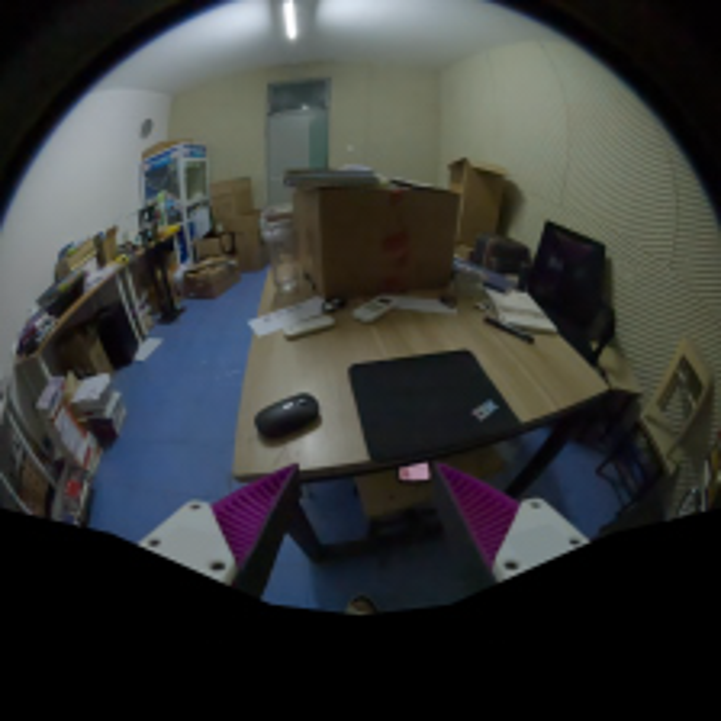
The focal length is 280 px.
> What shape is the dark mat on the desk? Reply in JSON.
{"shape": "rectangle"}
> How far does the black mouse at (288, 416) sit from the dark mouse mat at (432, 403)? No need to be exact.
That's roughly 0.2 m.
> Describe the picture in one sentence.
A fisheye view past two gripper fingers shows a cluttered room with a blue floor and a wooden desk holding a mouse, a dark mat, papers and a large cardboard box.
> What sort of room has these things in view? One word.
Office
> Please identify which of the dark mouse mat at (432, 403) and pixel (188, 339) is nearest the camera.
The dark mouse mat at (432, 403) sits closer.
